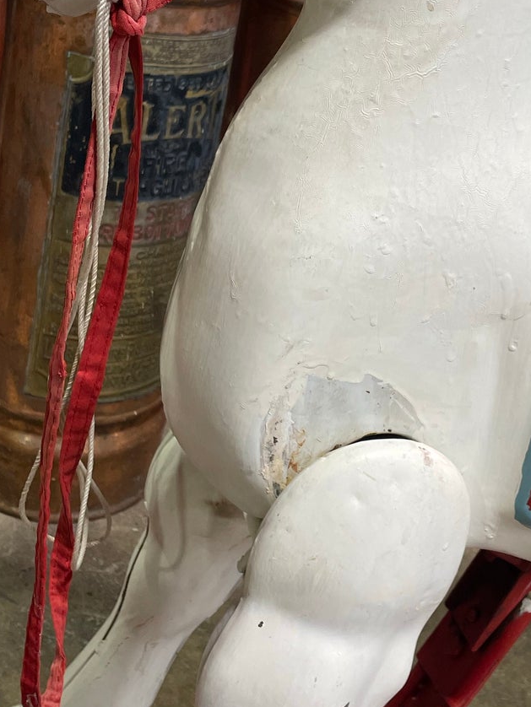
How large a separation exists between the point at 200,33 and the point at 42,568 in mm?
565

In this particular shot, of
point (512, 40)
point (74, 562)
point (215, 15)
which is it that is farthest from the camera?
point (215, 15)

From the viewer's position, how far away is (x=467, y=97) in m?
0.58

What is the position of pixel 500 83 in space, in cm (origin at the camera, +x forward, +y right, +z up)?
(58, 11, 13)

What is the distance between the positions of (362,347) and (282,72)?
0.14 meters

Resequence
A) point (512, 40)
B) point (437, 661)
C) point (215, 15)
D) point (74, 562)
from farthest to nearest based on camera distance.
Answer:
1. point (215, 15)
2. point (437, 661)
3. point (74, 562)
4. point (512, 40)

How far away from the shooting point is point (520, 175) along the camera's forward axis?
1.96 ft

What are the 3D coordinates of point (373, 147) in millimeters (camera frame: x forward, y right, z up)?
(587, 51, 98)

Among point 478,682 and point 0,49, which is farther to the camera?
point 0,49

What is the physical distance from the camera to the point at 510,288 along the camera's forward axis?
0.60 meters

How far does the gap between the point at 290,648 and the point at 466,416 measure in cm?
14

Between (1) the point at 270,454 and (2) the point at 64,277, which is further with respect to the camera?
(2) the point at 64,277

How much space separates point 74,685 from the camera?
0.87 m

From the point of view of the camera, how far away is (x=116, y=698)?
853 millimetres

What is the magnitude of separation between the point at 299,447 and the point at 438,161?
16cm

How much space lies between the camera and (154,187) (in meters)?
1.17

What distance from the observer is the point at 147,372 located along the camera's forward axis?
1.27m

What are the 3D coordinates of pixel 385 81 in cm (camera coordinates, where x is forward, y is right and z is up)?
(58, 6, 13)

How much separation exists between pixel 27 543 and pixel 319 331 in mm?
717

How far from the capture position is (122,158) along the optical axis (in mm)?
1121

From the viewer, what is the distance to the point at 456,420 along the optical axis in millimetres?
633

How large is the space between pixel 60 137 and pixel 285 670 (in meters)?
0.65

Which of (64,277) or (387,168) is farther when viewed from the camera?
(64,277)
